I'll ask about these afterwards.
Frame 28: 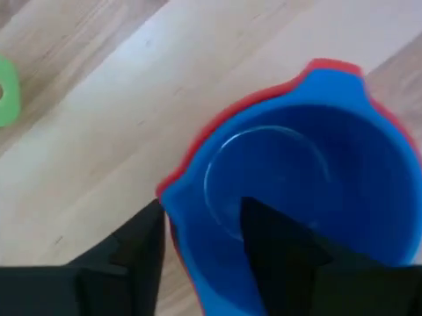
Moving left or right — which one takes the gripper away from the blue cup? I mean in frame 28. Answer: left
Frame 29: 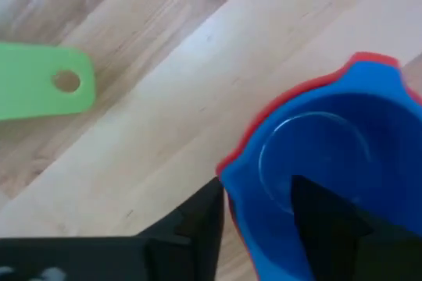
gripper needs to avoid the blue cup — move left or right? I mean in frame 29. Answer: left
